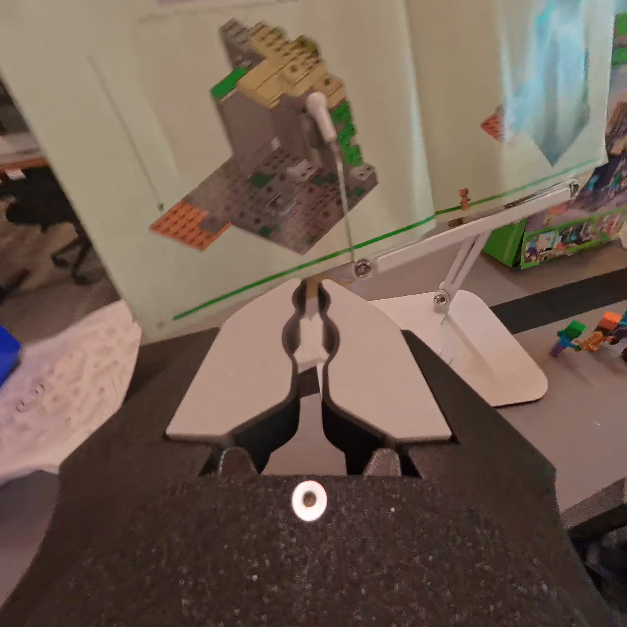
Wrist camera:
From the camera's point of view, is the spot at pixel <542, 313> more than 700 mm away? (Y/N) N
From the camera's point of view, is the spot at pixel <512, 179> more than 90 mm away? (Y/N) Y
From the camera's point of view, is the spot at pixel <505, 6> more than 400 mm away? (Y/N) N
